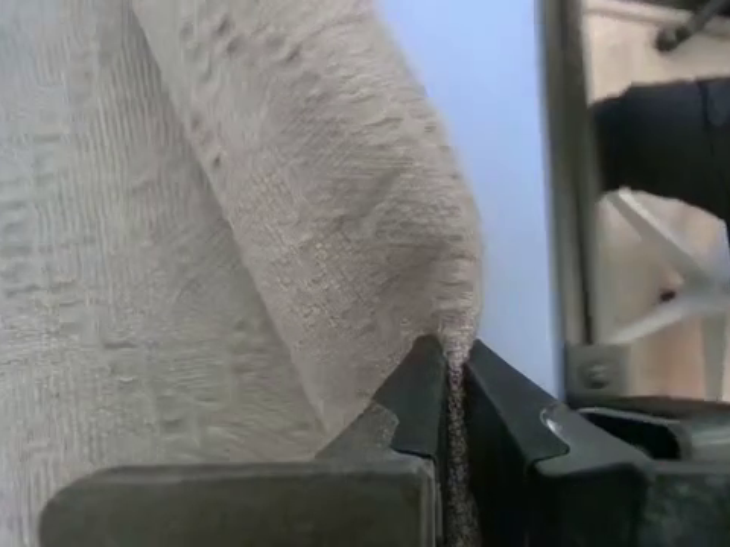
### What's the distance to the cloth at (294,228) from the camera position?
Looking through the camera, the cloth at (294,228) is about 13 cm away.

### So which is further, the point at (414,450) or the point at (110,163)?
Out of the point at (414,450) and the point at (110,163), the one further from the camera is the point at (110,163).

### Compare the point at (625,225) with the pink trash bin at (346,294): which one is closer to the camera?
There isn't a pink trash bin in this view.

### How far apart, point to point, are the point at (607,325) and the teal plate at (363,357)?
I don't see any teal plate in this image.

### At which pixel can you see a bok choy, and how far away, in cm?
I don't see the bok choy anywhere in the frame.

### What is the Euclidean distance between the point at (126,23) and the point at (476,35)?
The actual distance between the point at (126,23) and the point at (476,35) is close to 11 cm.

